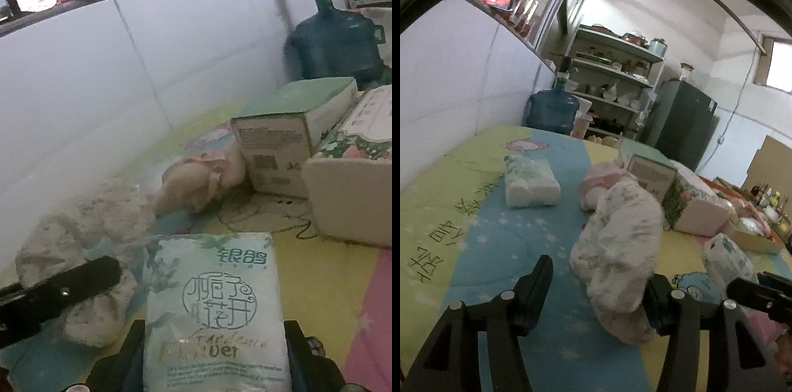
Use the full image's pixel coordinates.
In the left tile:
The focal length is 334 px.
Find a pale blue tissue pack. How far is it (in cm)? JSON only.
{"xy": [217, 332], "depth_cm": 9.9}
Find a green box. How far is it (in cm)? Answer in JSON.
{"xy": [290, 133], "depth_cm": 20.1}
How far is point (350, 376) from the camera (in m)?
0.12
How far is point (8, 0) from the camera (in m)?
0.32
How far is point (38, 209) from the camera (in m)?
0.39
